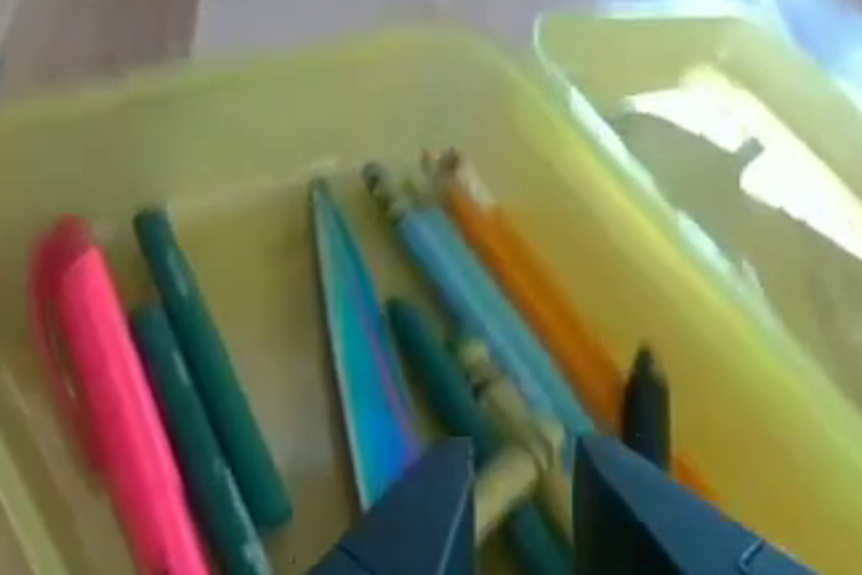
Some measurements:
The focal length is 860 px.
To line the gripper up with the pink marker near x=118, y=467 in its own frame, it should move 6.8 centimeters left and 2.2 centimeters down.
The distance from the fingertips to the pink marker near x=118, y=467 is 8.0 centimeters.
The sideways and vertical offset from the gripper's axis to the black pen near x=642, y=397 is 3.3 centimeters right and 2.4 centimeters down.
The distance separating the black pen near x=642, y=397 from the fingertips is 8.1 centimeters.
